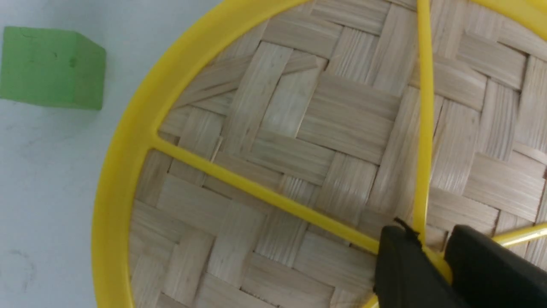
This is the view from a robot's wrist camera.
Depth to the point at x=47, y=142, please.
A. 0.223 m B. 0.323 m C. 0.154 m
A

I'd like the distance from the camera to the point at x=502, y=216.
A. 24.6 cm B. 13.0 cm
B

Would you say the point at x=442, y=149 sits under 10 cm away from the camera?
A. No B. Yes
A

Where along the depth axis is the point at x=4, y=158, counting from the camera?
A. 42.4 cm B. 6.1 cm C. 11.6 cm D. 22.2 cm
D

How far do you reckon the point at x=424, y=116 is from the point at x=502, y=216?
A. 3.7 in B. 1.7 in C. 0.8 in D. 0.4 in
B

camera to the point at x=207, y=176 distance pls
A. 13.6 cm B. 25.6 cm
A

